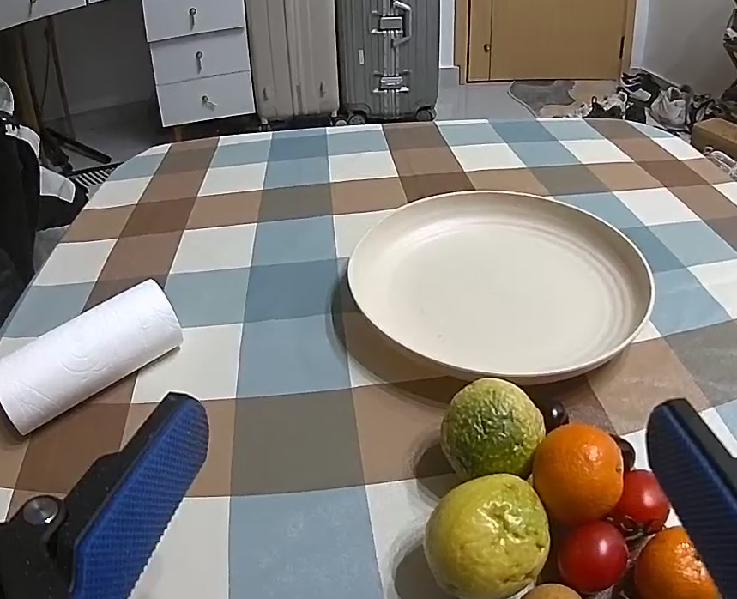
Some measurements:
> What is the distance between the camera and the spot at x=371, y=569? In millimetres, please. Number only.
205
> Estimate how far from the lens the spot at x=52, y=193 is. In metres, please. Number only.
0.77
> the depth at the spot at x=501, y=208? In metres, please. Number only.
0.40
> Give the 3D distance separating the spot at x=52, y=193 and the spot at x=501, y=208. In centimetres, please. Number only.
75
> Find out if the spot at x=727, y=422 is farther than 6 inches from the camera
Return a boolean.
true
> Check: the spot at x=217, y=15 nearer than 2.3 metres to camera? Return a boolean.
true
